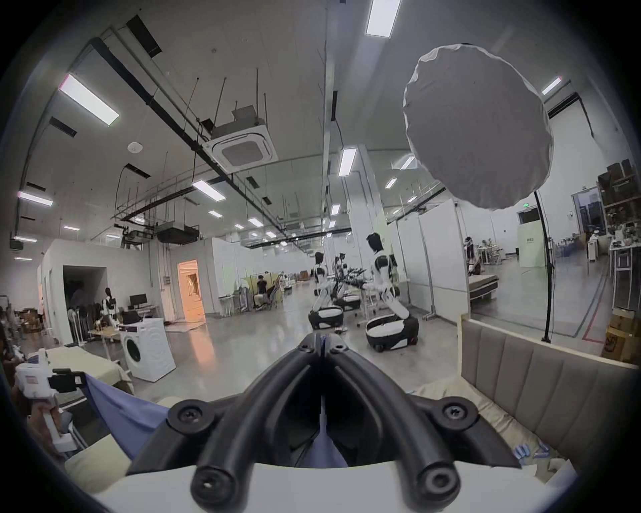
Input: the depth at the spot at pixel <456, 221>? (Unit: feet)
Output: ~6.6 ft
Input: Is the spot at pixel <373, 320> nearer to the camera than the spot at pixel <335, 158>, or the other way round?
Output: the spot at pixel <373, 320>
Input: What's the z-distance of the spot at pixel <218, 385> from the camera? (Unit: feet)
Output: ~6.1 ft
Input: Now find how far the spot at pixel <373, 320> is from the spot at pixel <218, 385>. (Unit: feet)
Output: ~7.7 ft
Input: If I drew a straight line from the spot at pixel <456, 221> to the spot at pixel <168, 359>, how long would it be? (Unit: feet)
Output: ~15.0 ft
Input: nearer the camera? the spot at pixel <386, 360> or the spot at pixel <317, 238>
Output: the spot at pixel <386, 360>
